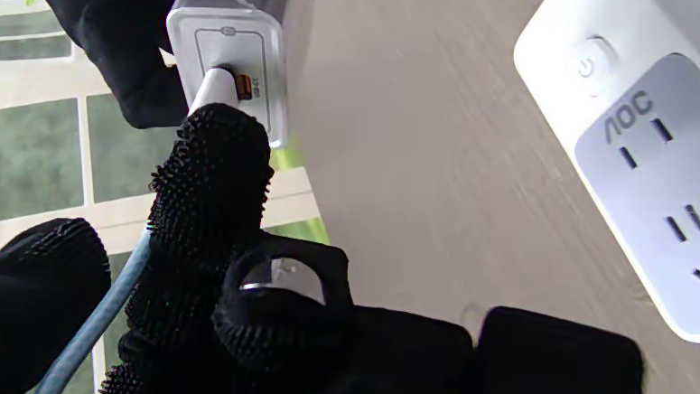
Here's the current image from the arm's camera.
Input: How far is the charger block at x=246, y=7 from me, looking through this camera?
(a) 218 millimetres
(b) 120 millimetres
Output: (b)
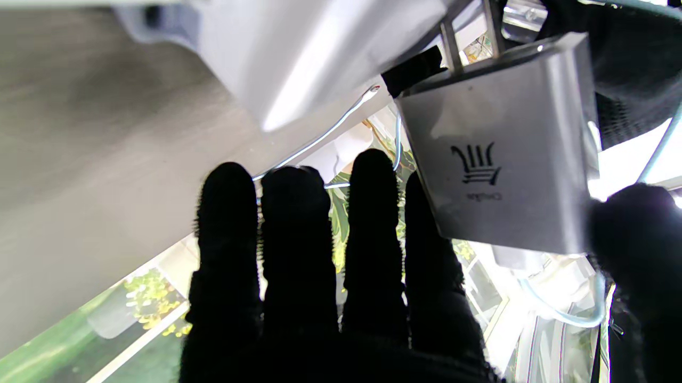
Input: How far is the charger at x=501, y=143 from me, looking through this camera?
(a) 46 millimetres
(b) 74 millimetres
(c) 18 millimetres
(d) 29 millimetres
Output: (b)
